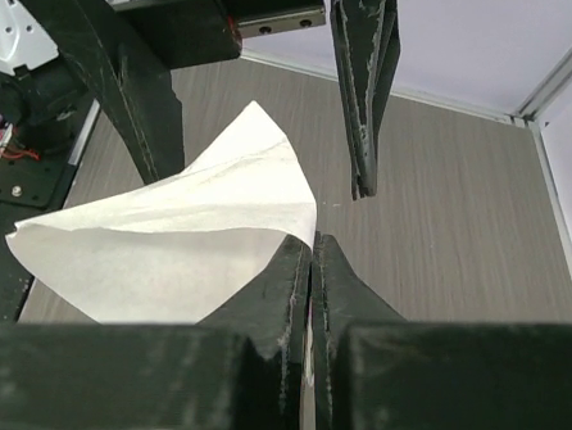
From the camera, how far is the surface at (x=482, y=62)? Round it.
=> about 84 cm
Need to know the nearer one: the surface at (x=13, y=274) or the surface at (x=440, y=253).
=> the surface at (x=13, y=274)
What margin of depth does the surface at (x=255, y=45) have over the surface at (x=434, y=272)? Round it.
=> about 16 cm
